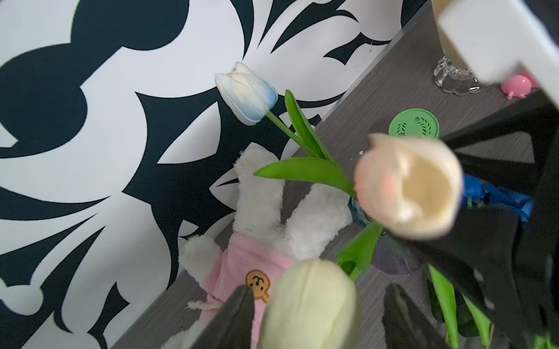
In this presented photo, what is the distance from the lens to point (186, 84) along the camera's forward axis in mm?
359

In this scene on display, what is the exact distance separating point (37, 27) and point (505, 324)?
406mm

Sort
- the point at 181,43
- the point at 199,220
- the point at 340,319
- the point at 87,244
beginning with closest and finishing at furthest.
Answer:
1. the point at 340,319
2. the point at 181,43
3. the point at 87,244
4. the point at 199,220

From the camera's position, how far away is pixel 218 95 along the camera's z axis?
39.0 centimetres

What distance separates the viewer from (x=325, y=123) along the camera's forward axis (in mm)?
487

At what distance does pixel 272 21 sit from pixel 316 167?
263mm

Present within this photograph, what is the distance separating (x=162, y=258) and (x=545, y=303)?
1.657 feet

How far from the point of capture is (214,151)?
43.4 cm

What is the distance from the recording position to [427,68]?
42.5cm

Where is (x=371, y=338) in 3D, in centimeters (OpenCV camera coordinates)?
(11.4, 18.6, 31.8)

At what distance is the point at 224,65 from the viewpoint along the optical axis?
37.1 centimetres

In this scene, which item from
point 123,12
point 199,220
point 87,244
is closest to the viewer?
point 123,12

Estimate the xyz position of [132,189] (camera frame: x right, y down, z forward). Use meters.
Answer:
(-0.202, 0.018, 0.398)

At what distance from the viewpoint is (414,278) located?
31.7 cm

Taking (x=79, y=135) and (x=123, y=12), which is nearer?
(x=123, y=12)

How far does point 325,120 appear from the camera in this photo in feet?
1.681

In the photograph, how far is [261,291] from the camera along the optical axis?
32.9 centimetres

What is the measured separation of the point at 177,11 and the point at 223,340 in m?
0.341

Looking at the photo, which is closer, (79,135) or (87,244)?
(79,135)

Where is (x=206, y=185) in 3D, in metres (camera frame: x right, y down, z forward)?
(-0.118, 0.014, 0.458)

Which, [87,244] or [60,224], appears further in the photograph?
[87,244]

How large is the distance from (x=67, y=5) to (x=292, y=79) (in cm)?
28.4

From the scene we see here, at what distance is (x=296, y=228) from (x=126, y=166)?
0.240 meters
